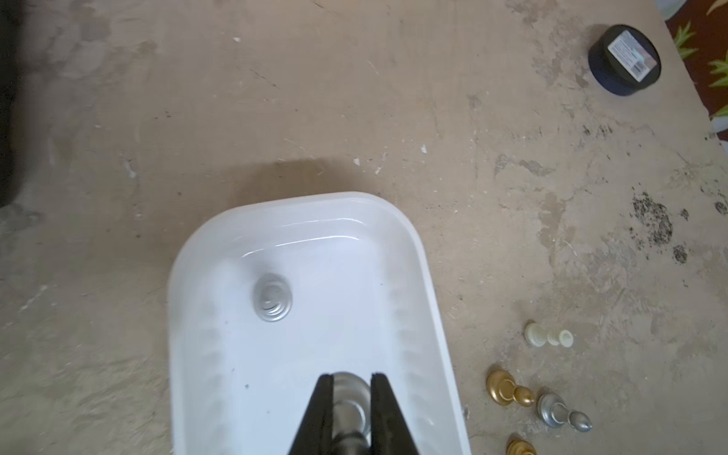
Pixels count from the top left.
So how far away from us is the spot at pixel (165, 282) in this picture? 235 mm
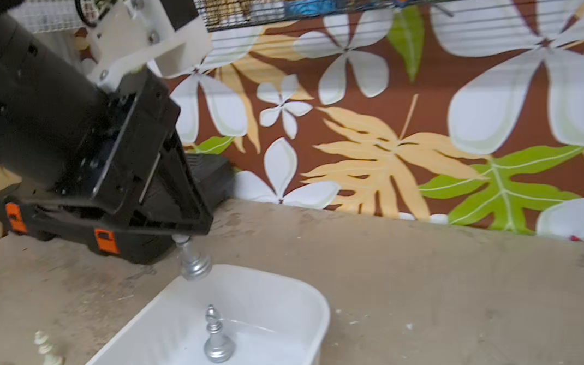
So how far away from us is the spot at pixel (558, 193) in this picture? 561 mm
